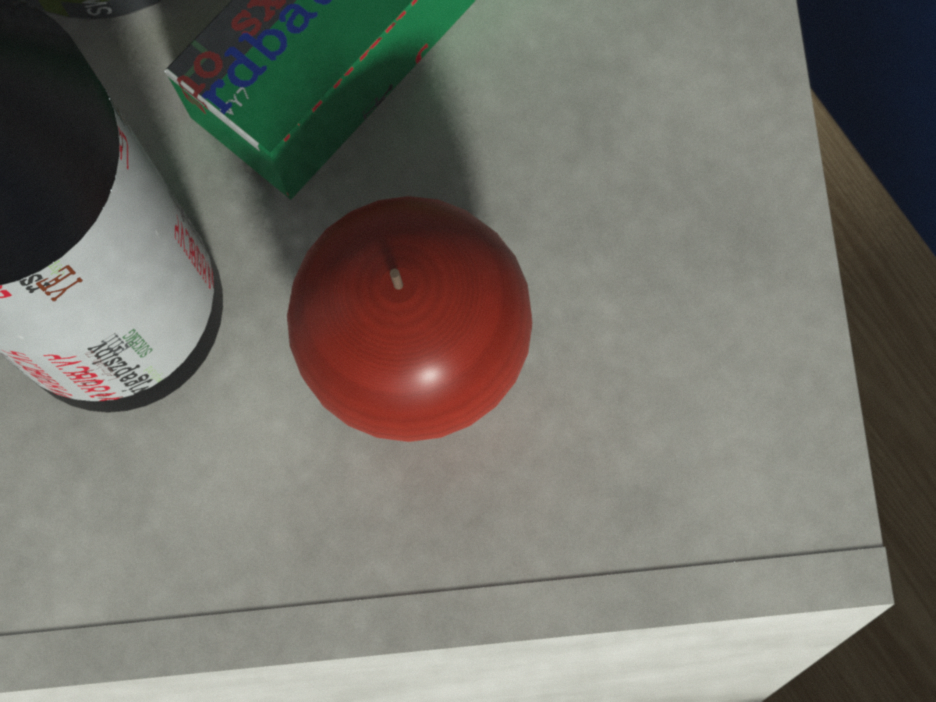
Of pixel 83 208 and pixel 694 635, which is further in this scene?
pixel 694 635

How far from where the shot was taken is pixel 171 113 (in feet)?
1.808

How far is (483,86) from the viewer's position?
1.794 feet

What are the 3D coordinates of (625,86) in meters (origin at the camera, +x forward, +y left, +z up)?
(0.544, -0.050, 0.083)

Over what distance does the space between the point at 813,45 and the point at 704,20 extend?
148.6cm

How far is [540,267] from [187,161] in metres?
0.118

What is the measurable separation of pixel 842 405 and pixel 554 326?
0.089 m

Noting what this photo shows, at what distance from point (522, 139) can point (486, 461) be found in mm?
104

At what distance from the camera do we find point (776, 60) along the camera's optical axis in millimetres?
543

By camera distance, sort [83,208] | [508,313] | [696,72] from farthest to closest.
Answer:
[696,72] > [508,313] > [83,208]

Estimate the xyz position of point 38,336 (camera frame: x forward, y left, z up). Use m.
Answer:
(0.446, 0.111, 0.004)

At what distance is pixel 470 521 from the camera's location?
50.9 cm

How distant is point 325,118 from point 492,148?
0.055 m

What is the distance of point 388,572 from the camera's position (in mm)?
507

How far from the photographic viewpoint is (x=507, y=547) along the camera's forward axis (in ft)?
1.663

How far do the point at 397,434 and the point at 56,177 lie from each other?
0.445 feet

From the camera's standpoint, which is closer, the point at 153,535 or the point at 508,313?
the point at 508,313

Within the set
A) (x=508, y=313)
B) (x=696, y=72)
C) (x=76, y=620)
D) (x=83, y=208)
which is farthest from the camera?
(x=696, y=72)

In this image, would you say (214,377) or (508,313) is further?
(214,377)

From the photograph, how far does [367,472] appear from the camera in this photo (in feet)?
1.691

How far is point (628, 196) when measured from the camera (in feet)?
1.751

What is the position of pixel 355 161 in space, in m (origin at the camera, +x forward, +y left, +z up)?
(0.543, 0.036, 0.060)

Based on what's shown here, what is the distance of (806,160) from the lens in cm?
53.3
